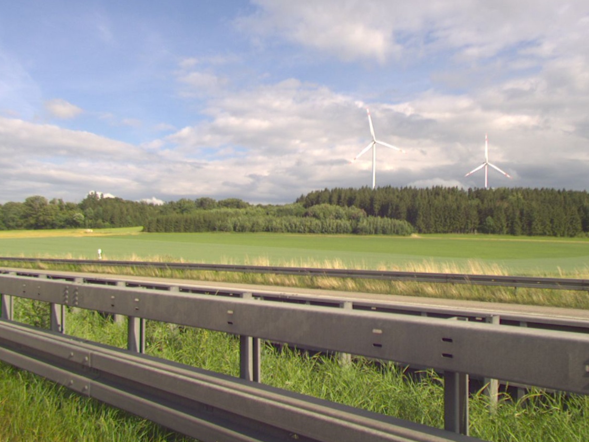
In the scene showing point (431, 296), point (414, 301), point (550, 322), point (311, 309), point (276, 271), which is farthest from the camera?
point (276, 271)

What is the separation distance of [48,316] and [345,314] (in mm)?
6884

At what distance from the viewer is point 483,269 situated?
16.3m

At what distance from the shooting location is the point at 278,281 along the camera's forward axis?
21.5m

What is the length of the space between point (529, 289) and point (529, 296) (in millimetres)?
1230

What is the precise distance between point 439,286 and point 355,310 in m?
4.91

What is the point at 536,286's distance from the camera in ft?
48.5

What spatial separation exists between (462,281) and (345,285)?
449cm

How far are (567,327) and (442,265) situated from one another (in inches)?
275

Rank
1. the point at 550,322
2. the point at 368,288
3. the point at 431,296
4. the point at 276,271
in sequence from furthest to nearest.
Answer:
the point at 276,271, the point at 368,288, the point at 431,296, the point at 550,322

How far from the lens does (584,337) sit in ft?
29.4

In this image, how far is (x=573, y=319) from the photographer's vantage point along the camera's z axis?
1110 centimetres

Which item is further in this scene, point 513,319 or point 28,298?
point 513,319

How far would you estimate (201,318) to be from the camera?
12.0m

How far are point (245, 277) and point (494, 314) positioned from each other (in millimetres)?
12778

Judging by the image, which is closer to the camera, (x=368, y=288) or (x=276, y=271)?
(x=368, y=288)

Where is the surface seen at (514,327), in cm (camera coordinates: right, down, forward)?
(436, 205, 1025)

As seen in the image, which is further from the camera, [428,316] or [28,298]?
[428,316]

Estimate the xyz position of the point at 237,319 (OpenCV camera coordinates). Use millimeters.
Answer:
(-1258, 2133, 11688)

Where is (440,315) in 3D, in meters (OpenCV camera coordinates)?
(3.33, 2.11, 11.89)

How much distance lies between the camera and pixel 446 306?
13.7 metres

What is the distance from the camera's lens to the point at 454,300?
15.9m

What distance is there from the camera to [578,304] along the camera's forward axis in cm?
1380
